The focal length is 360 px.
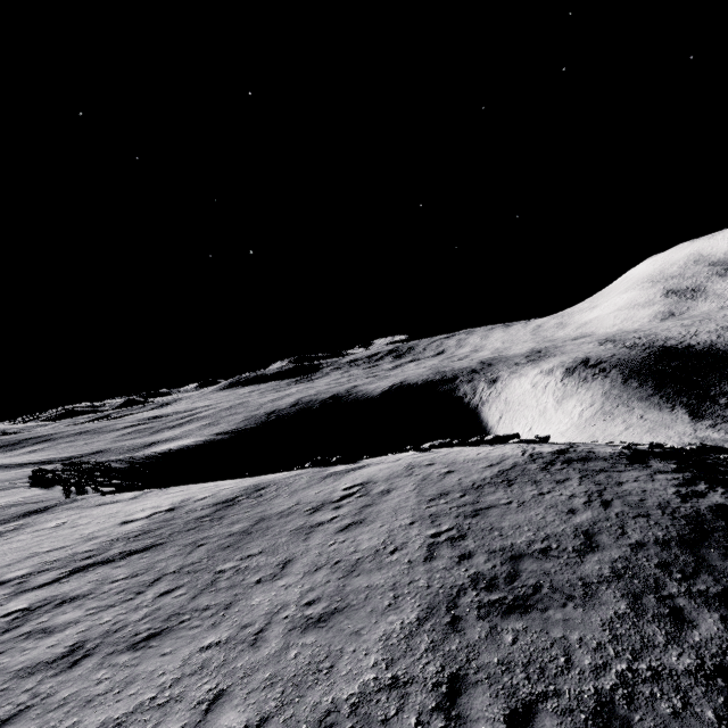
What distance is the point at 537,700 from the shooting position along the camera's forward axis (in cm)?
554

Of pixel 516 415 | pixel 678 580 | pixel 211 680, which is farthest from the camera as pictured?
pixel 516 415

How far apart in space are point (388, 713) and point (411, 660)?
1.01 metres

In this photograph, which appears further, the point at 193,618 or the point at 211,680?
the point at 193,618

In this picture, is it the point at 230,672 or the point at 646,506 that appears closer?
the point at 230,672

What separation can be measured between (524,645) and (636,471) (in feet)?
34.9

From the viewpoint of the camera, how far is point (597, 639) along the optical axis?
21.2 feet

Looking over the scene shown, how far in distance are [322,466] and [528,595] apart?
15.6 meters

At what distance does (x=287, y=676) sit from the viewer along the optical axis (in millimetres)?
6605

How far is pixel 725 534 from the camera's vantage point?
9195 millimetres

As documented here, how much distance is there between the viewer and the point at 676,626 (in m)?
6.57

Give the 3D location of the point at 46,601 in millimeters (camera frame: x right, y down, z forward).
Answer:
(-9546, 7121, 10930)

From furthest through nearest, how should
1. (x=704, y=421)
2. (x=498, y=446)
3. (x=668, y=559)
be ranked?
(x=704, y=421) > (x=498, y=446) > (x=668, y=559)

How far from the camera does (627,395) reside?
60750 millimetres

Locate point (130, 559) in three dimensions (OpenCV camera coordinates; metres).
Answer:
(-8.19, 6.84, 12.76)

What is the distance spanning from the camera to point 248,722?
5844 mm

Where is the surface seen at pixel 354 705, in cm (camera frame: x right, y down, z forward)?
(-15, 548, 583)

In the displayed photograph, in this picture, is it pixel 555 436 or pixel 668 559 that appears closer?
pixel 668 559

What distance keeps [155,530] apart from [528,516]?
1438cm

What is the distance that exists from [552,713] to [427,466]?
11.5 meters

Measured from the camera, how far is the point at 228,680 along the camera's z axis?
6.73 meters

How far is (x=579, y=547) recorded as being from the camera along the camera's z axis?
916 centimetres

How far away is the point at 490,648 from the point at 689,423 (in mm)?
58078
